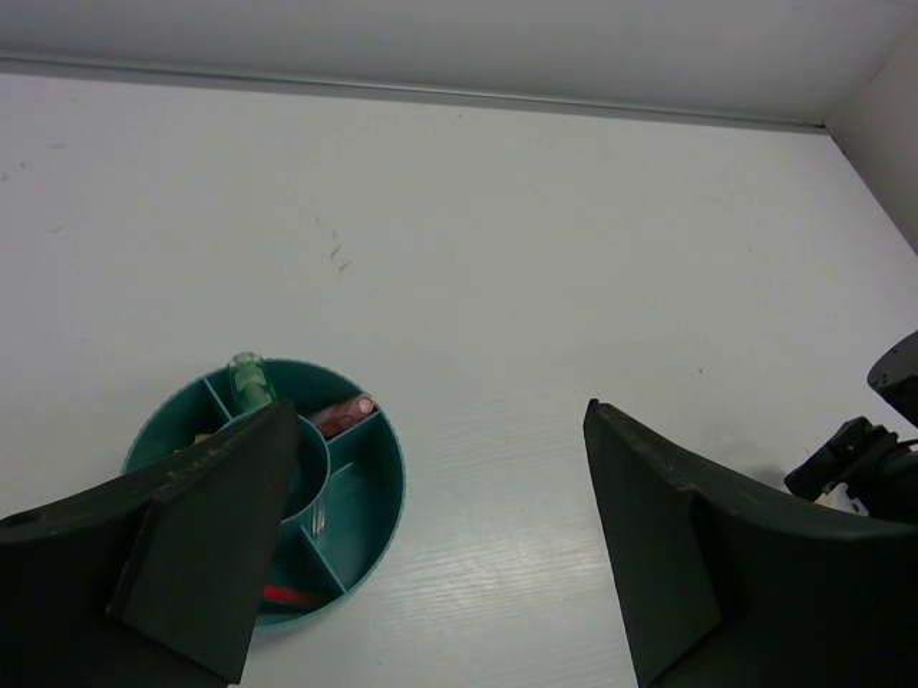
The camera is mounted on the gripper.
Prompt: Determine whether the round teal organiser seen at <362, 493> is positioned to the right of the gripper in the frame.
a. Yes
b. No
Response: b

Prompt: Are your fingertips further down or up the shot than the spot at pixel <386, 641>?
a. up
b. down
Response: a

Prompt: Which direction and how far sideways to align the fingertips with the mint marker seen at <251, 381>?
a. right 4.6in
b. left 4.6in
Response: b

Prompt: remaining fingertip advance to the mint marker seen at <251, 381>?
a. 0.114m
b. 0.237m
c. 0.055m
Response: a

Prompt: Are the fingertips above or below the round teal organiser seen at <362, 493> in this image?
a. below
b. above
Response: b

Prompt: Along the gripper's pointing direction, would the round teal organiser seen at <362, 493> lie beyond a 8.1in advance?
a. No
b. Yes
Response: a

